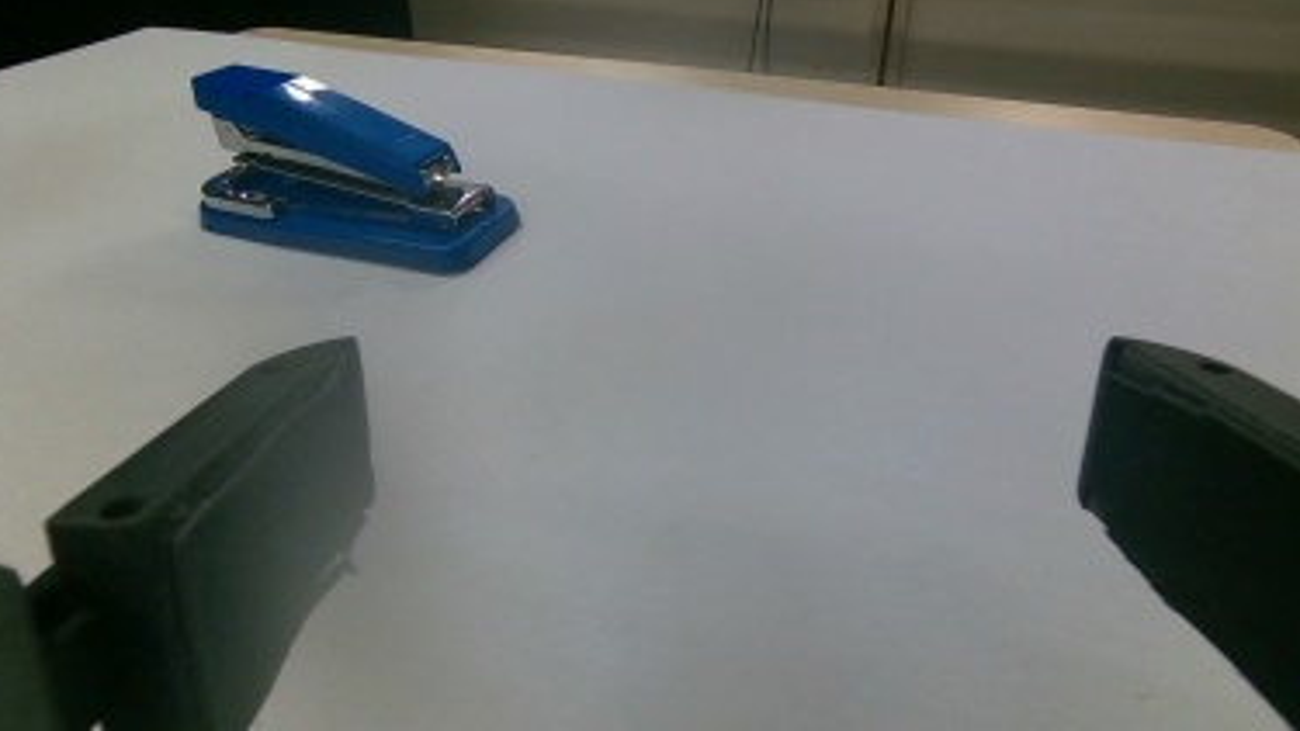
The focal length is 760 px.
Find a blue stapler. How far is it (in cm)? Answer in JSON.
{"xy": [334, 185], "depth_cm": 29.2}
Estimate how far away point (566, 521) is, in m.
0.184
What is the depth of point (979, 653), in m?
0.152
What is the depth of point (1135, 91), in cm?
134.0
